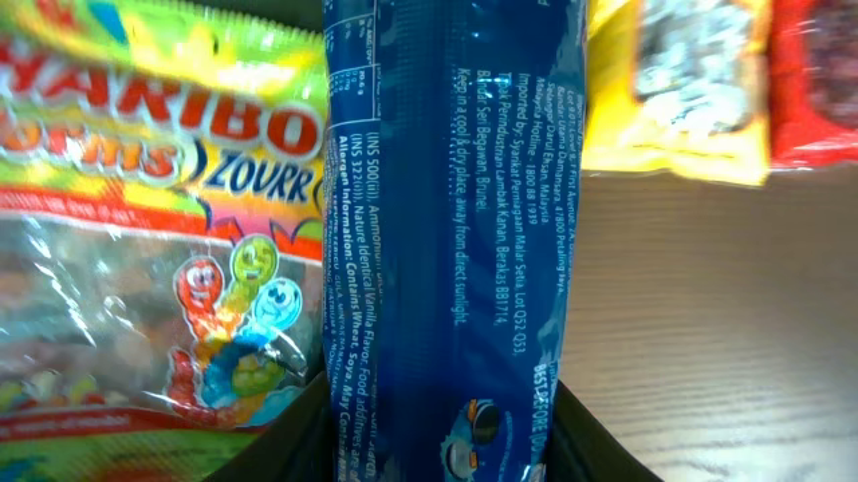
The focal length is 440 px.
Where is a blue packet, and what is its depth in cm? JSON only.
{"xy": [457, 133], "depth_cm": 6.3}
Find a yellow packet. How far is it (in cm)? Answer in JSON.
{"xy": [677, 48], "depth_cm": 20.0}
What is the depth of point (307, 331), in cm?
17.0
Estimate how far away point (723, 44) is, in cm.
20.8
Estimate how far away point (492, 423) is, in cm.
6.6
